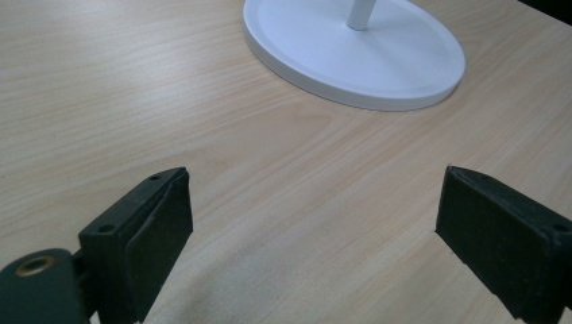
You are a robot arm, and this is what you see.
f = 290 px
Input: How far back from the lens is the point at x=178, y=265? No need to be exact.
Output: About 13 cm from the camera.
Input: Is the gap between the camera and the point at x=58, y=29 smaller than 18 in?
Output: Yes.
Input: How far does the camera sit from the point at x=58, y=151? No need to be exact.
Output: Its depth is about 16 cm.
